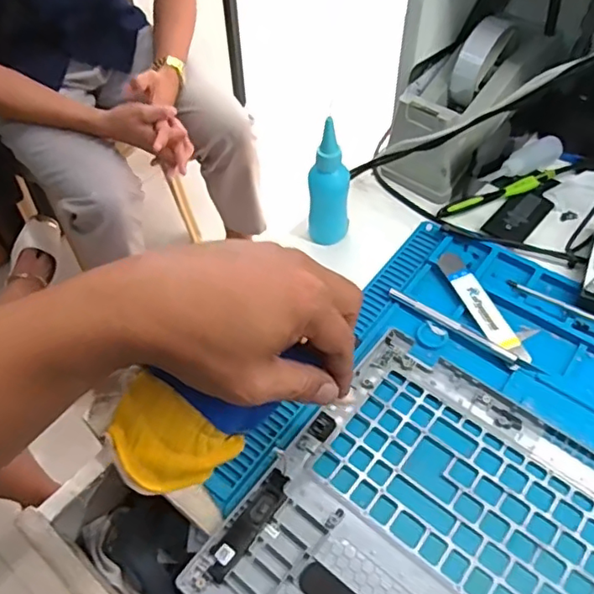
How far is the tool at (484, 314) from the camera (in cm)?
46.8
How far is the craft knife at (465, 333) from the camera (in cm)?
45.3
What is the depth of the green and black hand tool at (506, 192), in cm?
54.5
